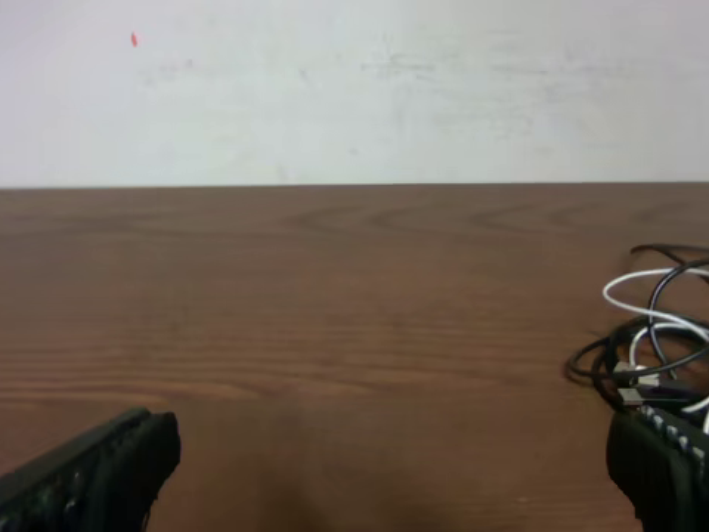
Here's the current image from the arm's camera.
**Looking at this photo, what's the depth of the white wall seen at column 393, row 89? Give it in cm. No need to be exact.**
The depth is 56cm.

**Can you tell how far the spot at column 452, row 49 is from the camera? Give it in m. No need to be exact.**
Depth: 0.54m.

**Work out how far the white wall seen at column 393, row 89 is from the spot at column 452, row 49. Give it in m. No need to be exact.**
Around 0.08m, point to point.

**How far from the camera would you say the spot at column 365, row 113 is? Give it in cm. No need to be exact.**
The camera is 58cm from the spot at column 365, row 113.

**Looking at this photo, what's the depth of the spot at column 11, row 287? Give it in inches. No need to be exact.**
The camera is 17in from the spot at column 11, row 287.

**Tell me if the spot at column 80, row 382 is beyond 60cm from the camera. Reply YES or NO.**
NO

